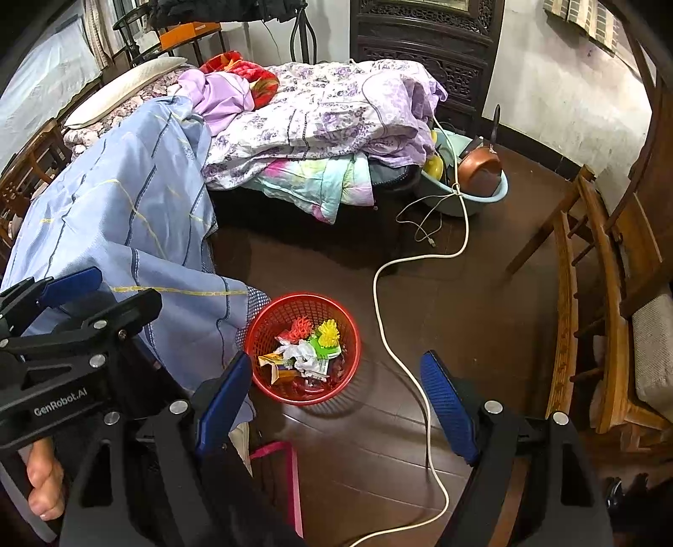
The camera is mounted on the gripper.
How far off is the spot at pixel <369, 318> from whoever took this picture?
About 65.0 centimeters.
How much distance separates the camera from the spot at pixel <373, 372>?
About 58.9 centimeters.
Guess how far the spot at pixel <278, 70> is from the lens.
About 74.6 centimeters.
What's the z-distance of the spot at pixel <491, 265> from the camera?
About 70.6 centimeters.
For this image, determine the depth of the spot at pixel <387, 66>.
About 59.6 centimeters.
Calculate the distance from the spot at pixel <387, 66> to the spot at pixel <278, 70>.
About 45.3 centimeters.
